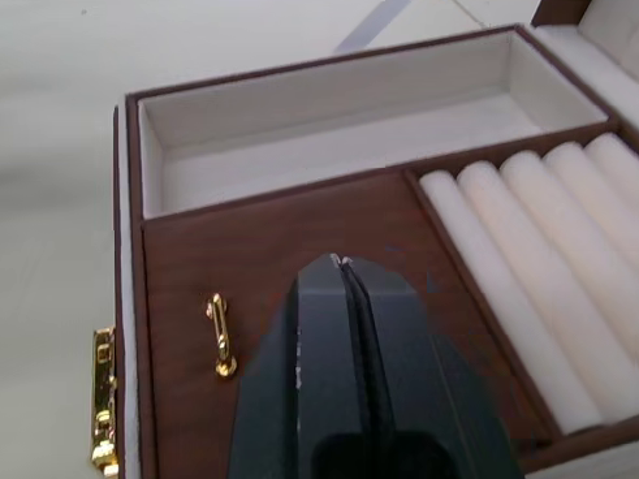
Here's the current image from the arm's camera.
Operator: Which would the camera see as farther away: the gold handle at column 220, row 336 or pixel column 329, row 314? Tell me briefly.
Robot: I think the gold handle at column 220, row 336.
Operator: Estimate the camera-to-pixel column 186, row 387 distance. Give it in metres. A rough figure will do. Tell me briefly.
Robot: Roughly 0.11 meters from the viewpoint.
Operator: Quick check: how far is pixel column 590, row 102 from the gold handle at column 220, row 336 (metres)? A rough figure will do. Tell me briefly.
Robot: It comes to 0.14 meters.
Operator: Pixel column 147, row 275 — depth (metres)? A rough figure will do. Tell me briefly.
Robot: Estimated at 0.13 meters.
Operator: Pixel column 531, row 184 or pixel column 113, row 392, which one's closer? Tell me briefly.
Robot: Closer: pixel column 113, row 392
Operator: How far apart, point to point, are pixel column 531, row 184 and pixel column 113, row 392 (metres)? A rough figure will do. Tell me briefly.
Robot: I'd say 0.12 meters.
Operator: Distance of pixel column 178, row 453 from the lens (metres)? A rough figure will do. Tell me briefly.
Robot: Its depth is about 0.10 meters.
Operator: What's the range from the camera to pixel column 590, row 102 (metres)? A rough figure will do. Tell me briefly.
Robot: 0.17 meters from the camera.
